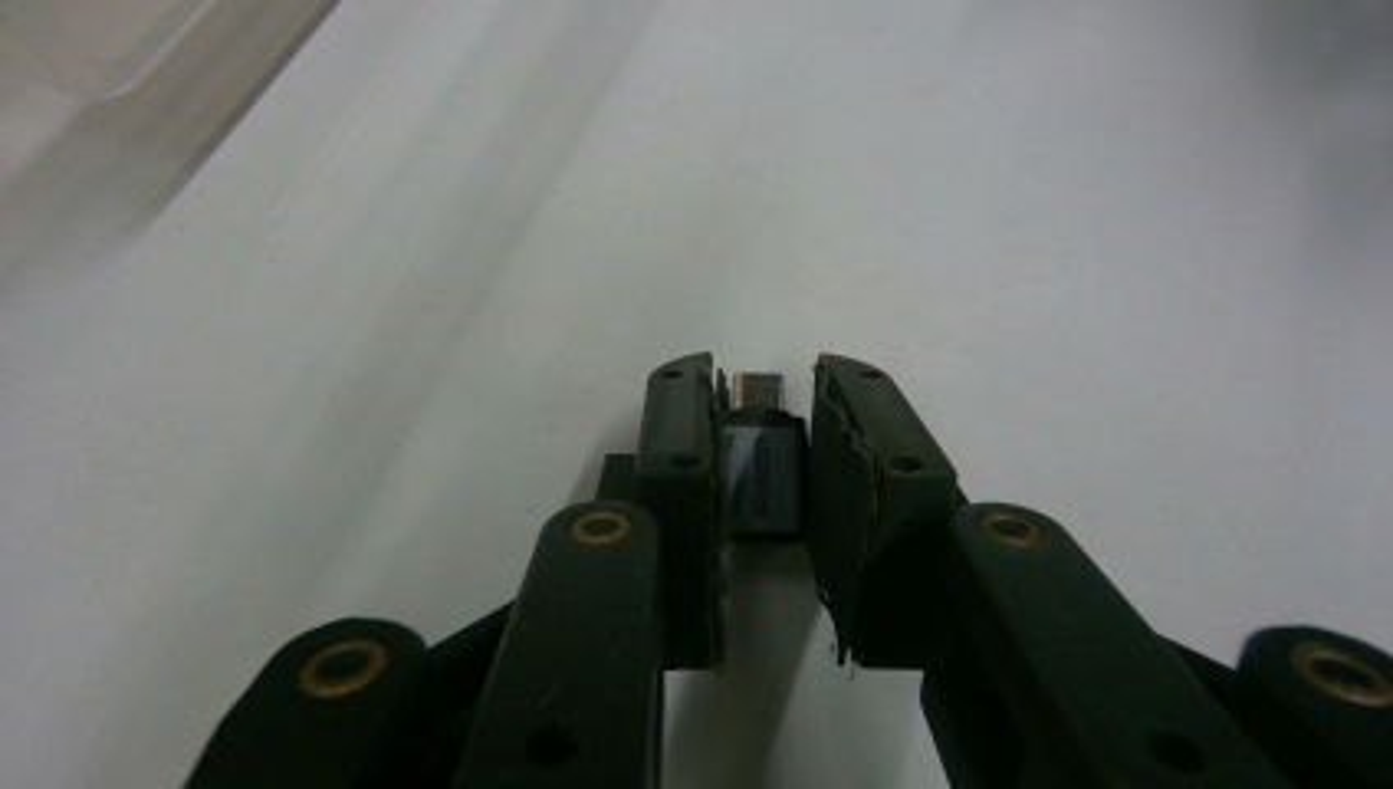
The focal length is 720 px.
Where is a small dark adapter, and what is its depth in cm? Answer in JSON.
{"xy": [760, 432], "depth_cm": 9.0}
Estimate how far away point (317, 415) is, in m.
0.12
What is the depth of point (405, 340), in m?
0.12
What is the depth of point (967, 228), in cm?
13.3
